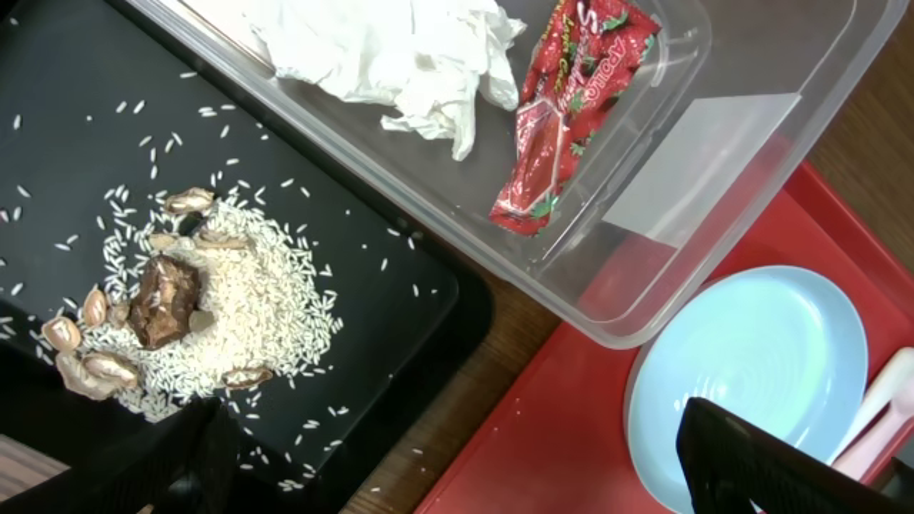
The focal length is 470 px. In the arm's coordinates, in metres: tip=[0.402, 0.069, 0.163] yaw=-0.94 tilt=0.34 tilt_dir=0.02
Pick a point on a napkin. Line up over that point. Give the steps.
Napkin: at (407, 57)
Where the gripper would land: (391, 261)
Gap right in the image ≈ 0.005 m
Gap up in the image ≈ 0.099 m
Image right, in the arm's axes = (cos(yaw), sin(yaw)) = (cos(-0.94), sin(-0.94)) = (0.590, -0.808)
Image up, in the arm's axes = (-sin(yaw), cos(yaw)) = (0.808, 0.590)
Move = gap right * image right + gap up * image up = 0.005 * (0.590, -0.808) + 0.099 * (0.808, 0.590) = (0.083, 0.054) m
Goal = tip + move = (0.402, 0.069) + (0.083, 0.054) = (0.485, 0.123) m
Length of the move = sqrt(0.083^2 + 0.054^2) = 0.099 m
Lined up before moving (within 0.02 m)? 0.099 >= 0.02, so no
